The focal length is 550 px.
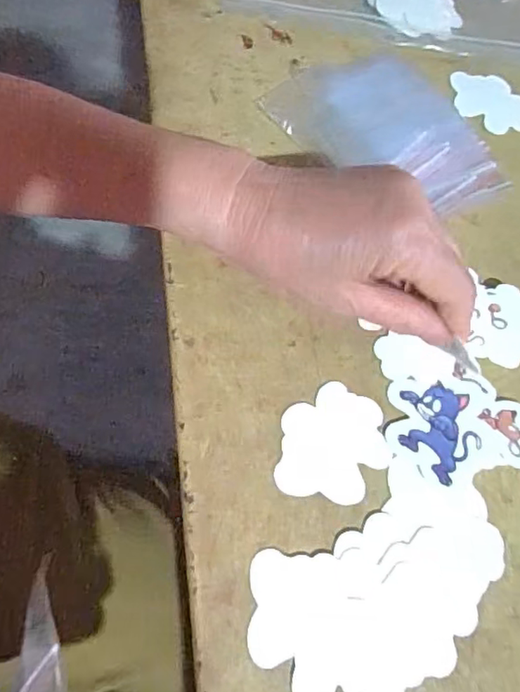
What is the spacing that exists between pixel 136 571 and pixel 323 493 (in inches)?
5.21

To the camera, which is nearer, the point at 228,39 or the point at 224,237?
the point at 224,237

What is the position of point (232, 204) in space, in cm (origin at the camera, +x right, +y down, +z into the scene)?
(-1.3, -6.6, 24.8)

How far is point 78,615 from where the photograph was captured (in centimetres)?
33.5

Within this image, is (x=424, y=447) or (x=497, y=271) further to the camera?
(x=497, y=271)

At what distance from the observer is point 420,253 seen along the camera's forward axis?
239 millimetres

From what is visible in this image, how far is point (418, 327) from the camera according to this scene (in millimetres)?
271

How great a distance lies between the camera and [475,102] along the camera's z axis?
38.9 centimetres

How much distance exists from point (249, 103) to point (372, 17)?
0.448 ft

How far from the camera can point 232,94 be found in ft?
1.183

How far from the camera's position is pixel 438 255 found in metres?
0.243

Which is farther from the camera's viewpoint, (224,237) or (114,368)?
(114,368)

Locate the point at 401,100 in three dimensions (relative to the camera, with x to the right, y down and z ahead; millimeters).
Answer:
(100, -175, 375)

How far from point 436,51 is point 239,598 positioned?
39.3cm

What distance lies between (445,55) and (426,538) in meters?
0.341

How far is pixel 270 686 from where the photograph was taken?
0.254m

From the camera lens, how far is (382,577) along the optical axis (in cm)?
27.3

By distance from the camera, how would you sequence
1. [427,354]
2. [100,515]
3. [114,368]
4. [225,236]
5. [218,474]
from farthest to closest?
1. [114,368]
2. [100,515]
3. [427,354]
4. [218,474]
5. [225,236]

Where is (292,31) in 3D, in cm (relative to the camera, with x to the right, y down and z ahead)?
(2.5, -24.0, 39.3)

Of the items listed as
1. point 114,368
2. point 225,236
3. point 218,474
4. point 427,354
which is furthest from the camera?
point 114,368

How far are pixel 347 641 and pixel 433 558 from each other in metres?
0.055

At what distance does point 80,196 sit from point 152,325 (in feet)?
0.670

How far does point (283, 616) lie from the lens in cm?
26.2
